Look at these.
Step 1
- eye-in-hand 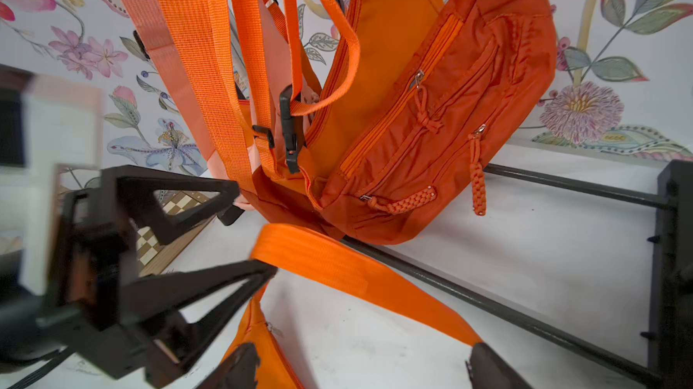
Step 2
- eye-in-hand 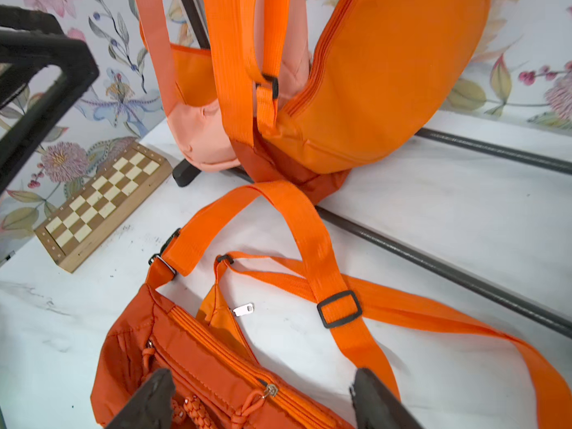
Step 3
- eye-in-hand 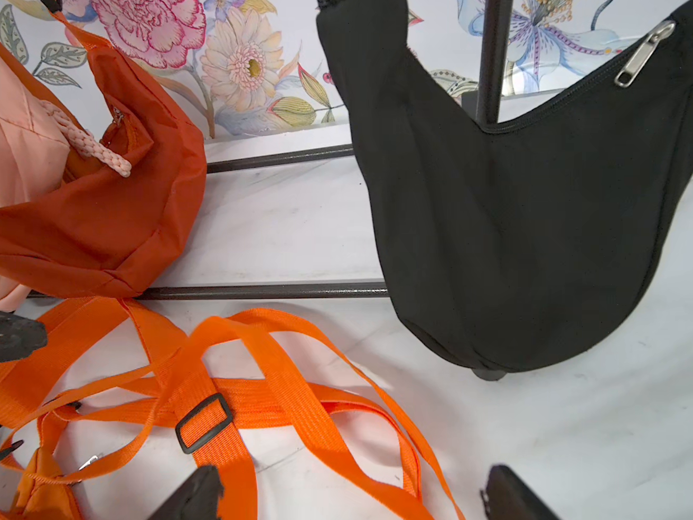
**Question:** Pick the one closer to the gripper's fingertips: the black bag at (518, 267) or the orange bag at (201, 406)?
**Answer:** the black bag

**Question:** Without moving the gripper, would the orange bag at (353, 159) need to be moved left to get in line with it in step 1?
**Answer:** no

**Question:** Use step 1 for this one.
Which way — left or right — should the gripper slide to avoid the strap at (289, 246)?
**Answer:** right

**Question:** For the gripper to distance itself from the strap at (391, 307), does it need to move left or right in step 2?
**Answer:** left

